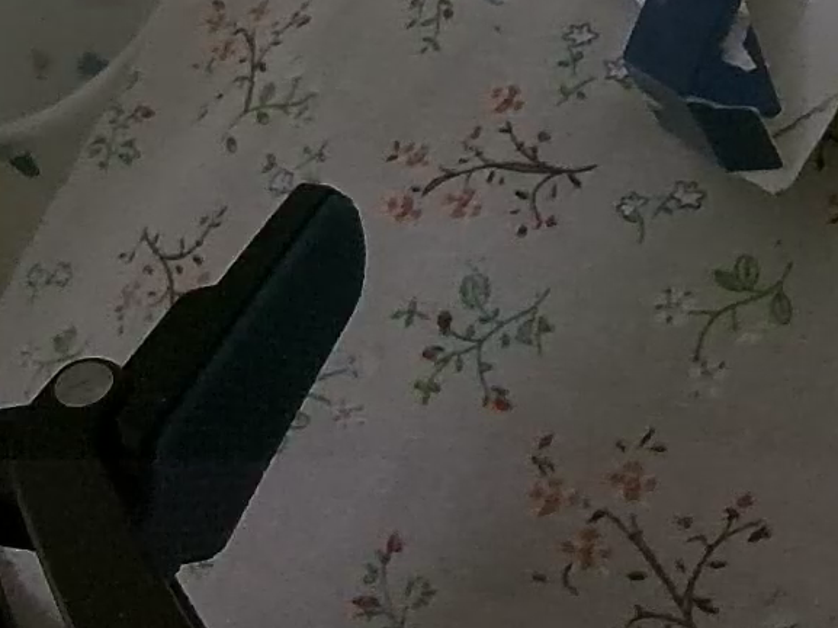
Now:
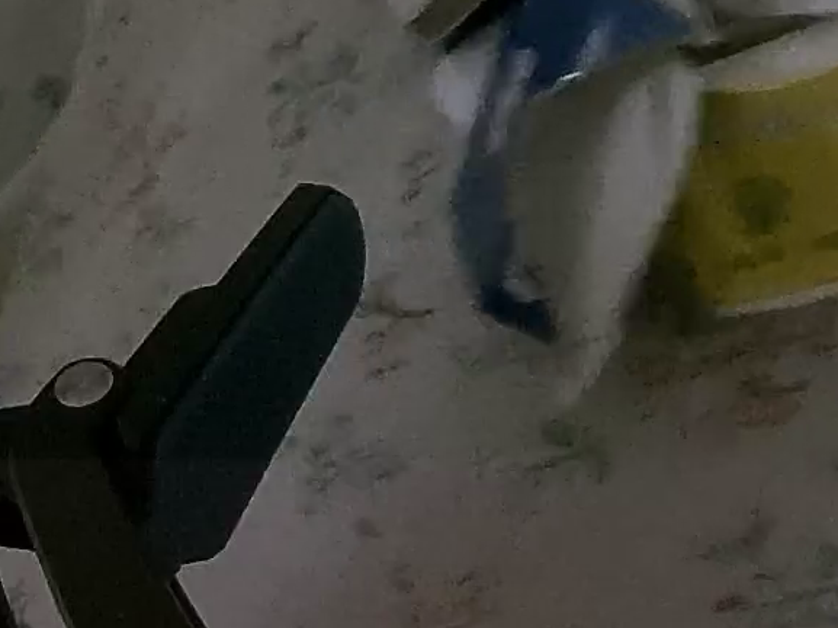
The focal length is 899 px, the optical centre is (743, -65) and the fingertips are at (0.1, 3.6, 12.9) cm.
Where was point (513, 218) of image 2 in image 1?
out of view
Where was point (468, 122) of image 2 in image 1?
out of view
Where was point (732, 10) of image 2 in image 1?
out of view
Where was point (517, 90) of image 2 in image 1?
out of view
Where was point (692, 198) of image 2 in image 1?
out of view
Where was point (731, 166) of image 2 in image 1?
out of view
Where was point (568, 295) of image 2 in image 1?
[786, 68]
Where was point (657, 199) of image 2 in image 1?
out of view
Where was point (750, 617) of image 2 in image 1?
out of view
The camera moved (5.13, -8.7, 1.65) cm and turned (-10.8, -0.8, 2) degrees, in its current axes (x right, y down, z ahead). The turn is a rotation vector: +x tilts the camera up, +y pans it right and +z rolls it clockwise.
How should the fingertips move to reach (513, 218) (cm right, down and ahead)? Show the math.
Same point in image 1: out of view, so can't triangulate
Estimated depth ~ 18.5 cm
Right of the camera ~ -5.0 cm
Down from the camera ~ 6.2 cm
Offset = (right, down, depth) - fingertips = (-5.0, 6.2, 18.5) - (0.1, 3.6, 12.9) = (-5.1, 2.6, 5.6) cm
Would the fingertips close on that exact spot? no
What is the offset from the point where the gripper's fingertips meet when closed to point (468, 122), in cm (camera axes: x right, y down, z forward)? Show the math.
Same point in image 1: out of view, so can't triangulate
Estimated depth ~ 23.3 cm
Right of the camera ~ -7.5 cm
Down from the camera ~ 5.1 cm
Offset = (right, down, depth) - fingertips = (-7.5, 5.1, 23.3) - (0.1, 3.6, 12.9) = (-7.6, 1.5, 10.4) cm
Would the fingertips close on that exact spot? no
